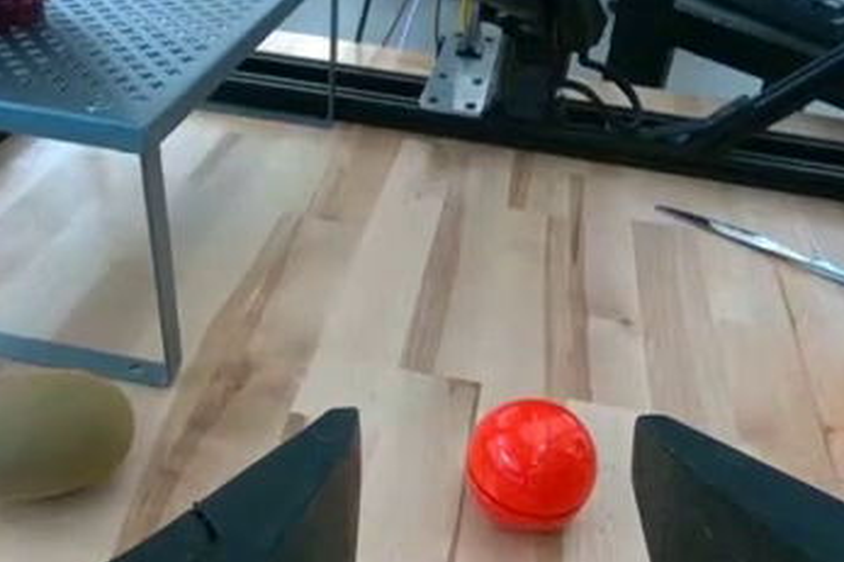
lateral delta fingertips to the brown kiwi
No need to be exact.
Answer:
Left 16cm.
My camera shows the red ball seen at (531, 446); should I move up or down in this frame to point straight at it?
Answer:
Down.
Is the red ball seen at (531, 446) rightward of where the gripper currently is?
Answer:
Yes.
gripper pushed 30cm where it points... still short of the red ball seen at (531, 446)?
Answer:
No.
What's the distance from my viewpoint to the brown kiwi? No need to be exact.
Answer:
29cm.
